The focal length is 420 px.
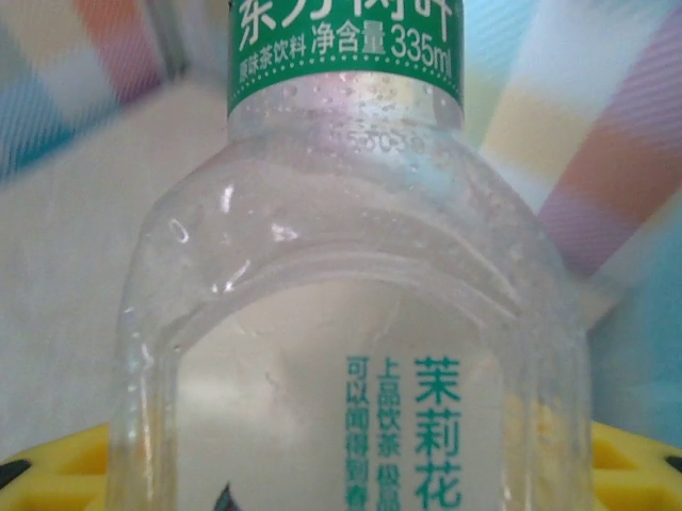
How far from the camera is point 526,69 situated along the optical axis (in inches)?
14.94

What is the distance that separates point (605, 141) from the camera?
0.377 meters

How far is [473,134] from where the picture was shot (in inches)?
18.06

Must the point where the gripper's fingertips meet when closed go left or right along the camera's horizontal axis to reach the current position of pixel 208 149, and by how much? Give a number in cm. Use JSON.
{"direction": "left", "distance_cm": 17.6}

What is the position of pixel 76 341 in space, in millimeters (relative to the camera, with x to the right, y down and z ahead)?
(-257, 83, 410)

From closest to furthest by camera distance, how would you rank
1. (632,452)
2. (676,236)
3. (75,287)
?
(632,452) < (676,236) < (75,287)

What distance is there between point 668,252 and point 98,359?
0.566 metres

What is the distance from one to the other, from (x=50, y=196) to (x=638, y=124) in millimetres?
635

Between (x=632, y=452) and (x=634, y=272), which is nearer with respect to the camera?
(x=632, y=452)

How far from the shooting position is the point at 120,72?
635 mm

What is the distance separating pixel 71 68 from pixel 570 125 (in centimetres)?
63.0

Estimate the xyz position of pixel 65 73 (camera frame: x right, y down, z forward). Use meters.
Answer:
(-0.373, -0.253, 0.572)

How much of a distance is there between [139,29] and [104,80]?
0.093 metres

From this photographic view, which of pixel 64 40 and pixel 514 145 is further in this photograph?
pixel 64 40

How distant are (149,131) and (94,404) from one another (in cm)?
38.0

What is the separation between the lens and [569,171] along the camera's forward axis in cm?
41.8

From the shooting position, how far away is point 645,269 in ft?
1.426

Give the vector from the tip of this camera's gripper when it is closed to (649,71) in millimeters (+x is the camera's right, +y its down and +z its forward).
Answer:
(244, -180, 232)

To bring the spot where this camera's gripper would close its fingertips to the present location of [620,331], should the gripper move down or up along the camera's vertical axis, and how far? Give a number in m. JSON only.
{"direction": "down", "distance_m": 0.040}

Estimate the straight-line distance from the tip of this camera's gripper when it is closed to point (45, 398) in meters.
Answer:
0.402

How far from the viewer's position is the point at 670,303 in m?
0.431

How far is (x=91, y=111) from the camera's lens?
24.76 inches

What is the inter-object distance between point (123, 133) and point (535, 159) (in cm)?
53.4

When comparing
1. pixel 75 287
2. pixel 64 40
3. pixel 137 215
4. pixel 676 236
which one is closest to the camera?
pixel 676 236

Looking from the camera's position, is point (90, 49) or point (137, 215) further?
point (90, 49)

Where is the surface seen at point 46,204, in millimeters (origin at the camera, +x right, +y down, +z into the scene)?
(-355, -64, 508)

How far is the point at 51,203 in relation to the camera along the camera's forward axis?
50.9 centimetres
